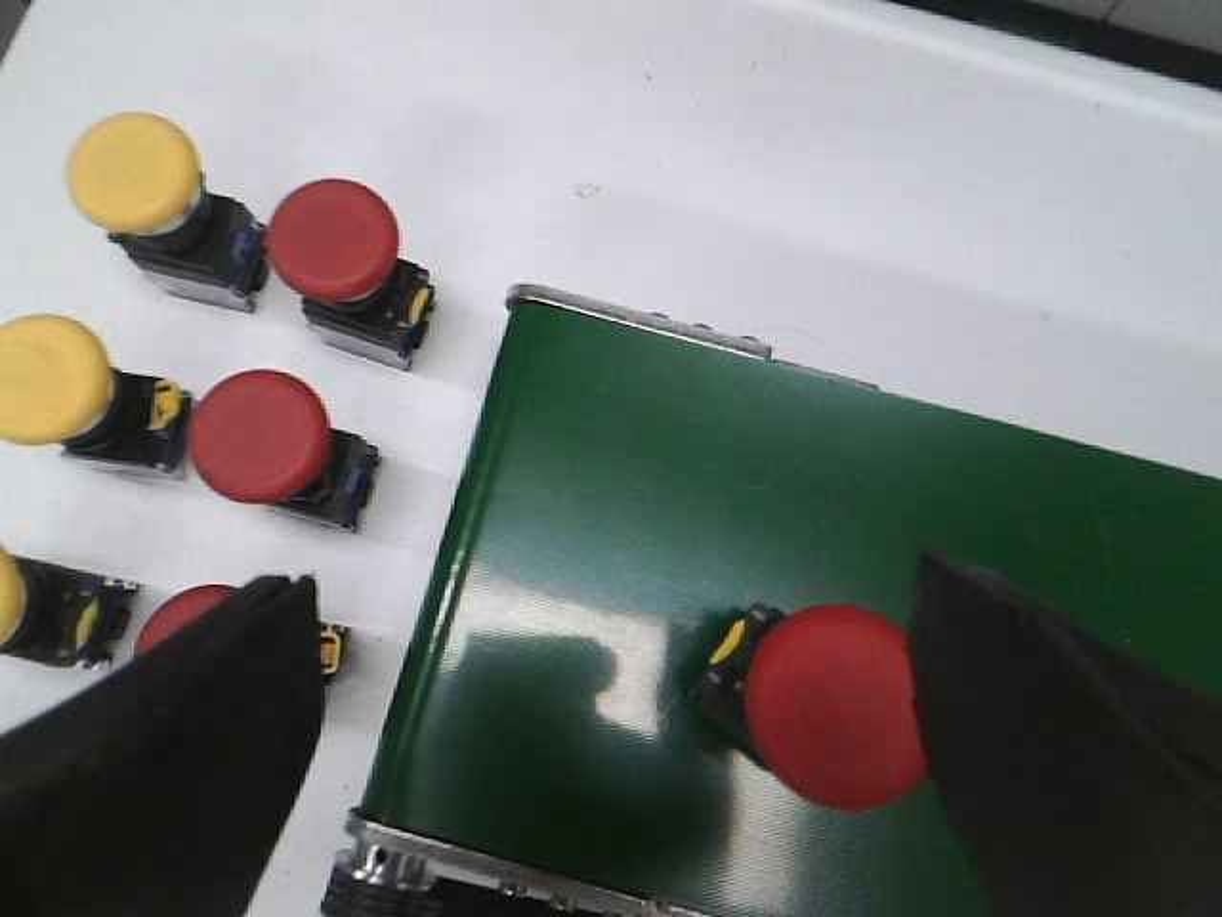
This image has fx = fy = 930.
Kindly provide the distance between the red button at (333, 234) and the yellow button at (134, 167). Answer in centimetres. 6.1 cm
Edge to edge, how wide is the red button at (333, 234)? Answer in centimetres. 3.7 cm
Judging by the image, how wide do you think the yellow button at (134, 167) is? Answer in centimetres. 3.6 cm
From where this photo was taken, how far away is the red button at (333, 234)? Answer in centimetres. 27.1 cm
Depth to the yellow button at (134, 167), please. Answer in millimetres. 273 mm
